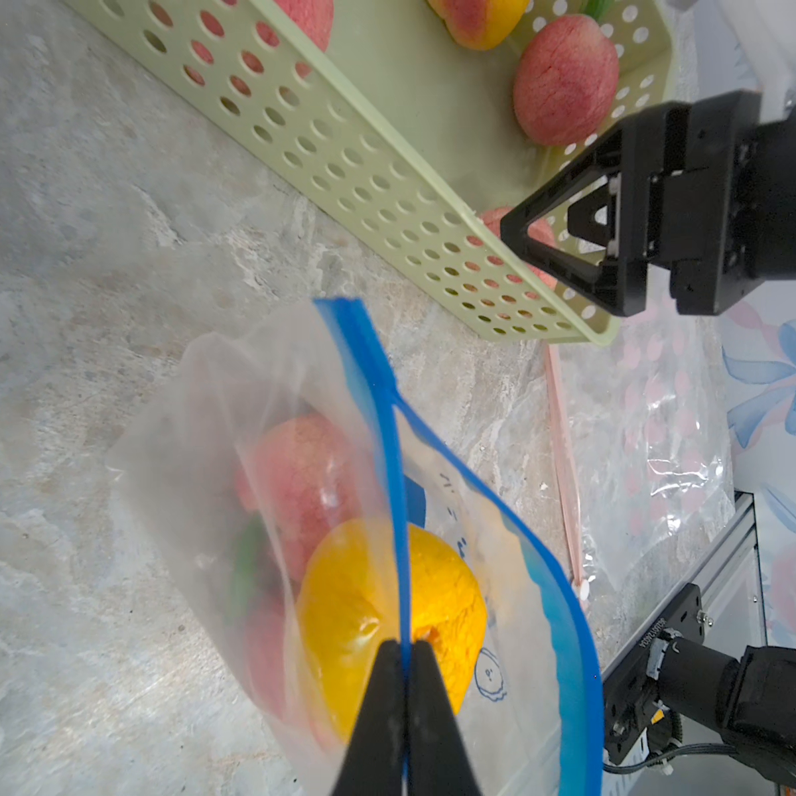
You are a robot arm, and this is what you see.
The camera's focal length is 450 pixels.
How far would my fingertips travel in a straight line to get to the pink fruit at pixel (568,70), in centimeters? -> approx. 31.3cm
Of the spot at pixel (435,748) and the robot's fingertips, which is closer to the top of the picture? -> the robot's fingertips
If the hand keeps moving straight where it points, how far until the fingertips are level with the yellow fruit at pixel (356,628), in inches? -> approx. 0.7in
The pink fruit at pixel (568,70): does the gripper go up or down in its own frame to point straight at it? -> up
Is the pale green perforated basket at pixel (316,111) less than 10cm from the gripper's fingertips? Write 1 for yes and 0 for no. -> 0
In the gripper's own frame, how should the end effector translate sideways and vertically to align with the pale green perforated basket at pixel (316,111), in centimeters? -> 3.3cm to the left, 10.4cm up
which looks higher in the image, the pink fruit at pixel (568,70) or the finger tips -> the pink fruit at pixel (568,70)
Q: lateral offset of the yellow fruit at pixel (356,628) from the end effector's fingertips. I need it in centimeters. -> 1.4cm to the left
